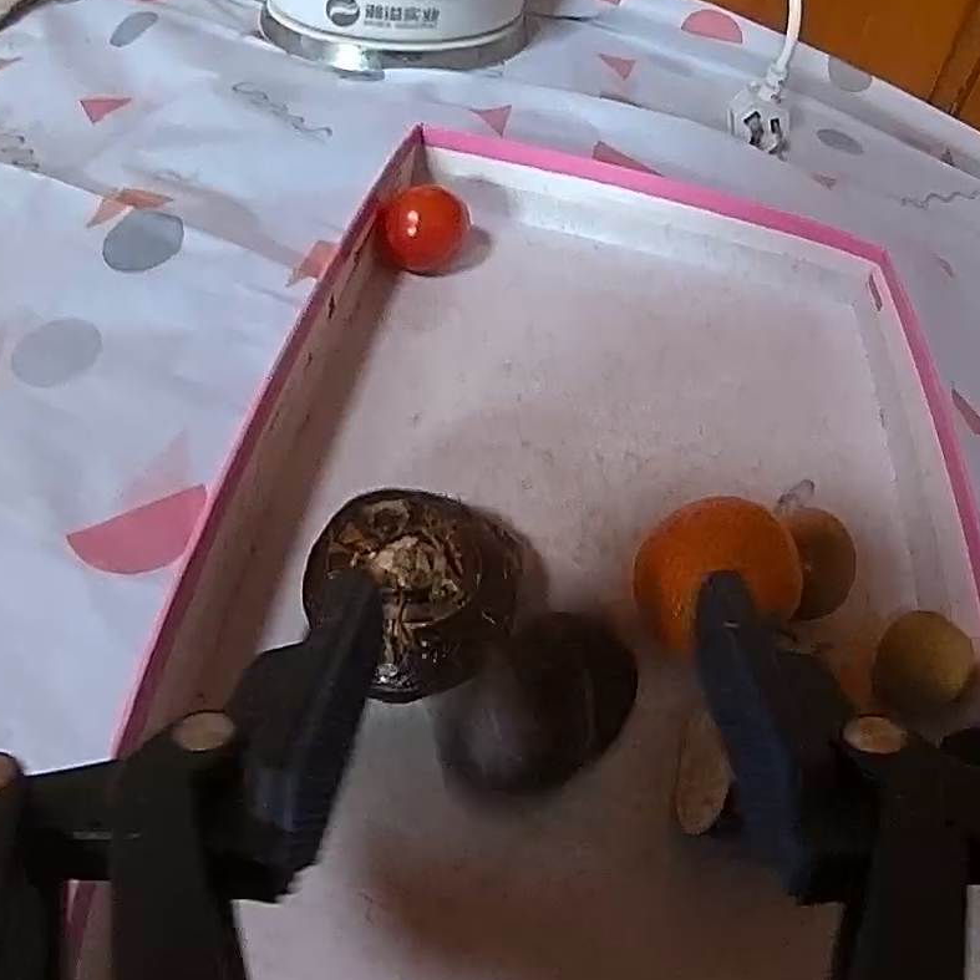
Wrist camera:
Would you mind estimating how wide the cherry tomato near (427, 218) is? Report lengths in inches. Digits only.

1.1

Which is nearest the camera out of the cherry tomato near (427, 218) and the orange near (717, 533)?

orange

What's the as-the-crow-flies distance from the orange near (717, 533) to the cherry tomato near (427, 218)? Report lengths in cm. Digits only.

13.7

